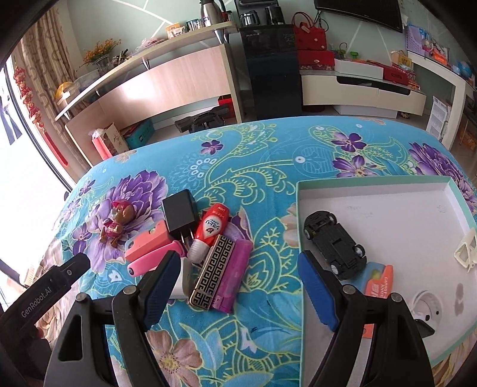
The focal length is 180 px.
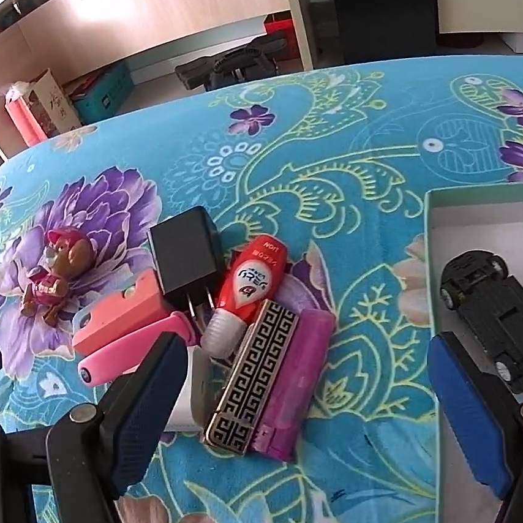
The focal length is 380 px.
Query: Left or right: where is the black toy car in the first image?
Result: right
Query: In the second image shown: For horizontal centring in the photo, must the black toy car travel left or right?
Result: left
